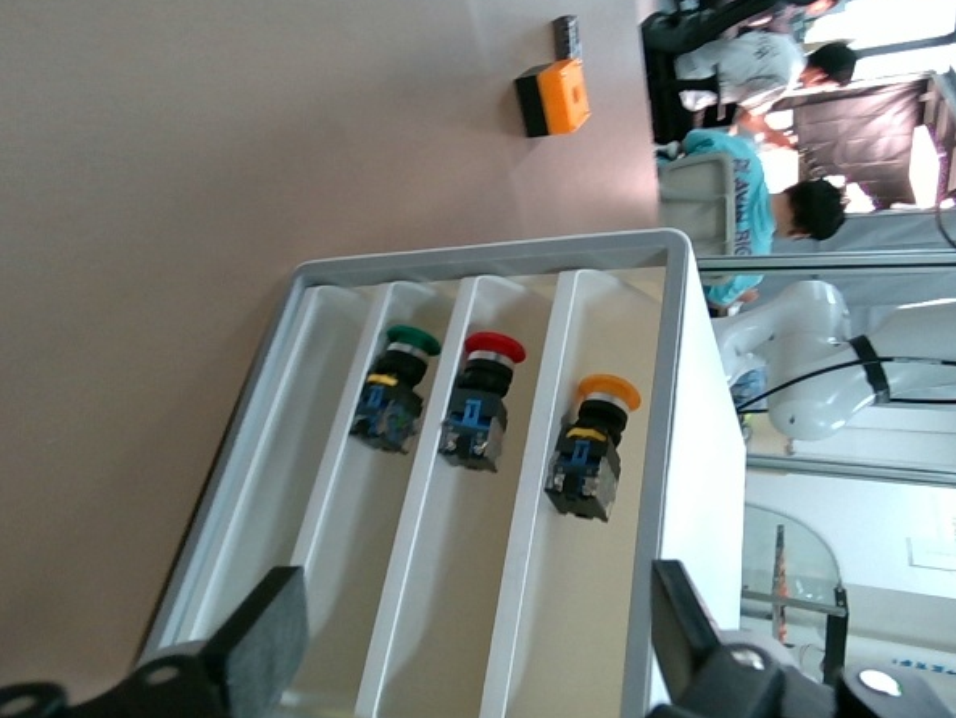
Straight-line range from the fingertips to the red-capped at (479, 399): 19 cm.
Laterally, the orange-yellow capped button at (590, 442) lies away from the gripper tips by 5 cm to the right.
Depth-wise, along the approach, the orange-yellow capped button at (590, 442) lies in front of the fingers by 17 cm.
